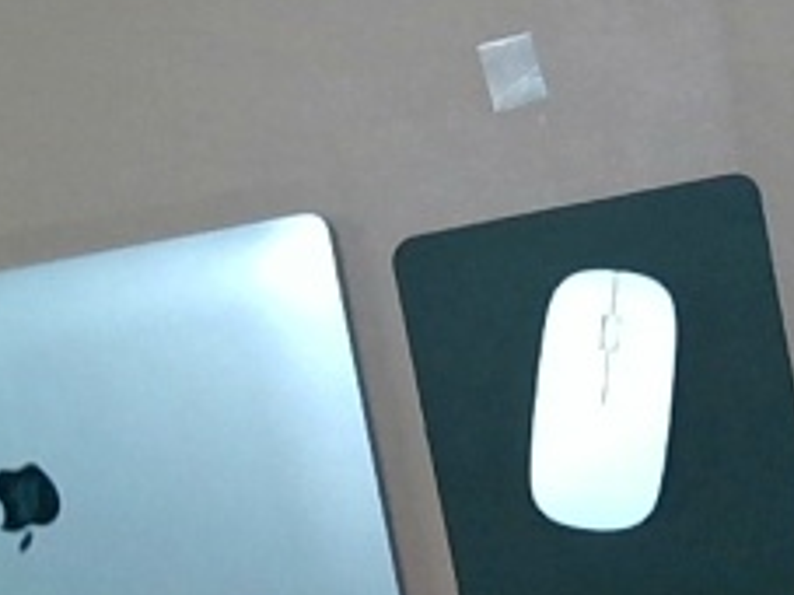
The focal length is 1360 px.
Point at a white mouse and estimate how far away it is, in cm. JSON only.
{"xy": [610, 320], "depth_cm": 58.6}
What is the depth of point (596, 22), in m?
0.59
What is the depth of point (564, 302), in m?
0.59
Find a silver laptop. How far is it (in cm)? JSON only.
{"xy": [36, 509], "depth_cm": 59.5}
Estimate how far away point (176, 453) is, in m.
0.59
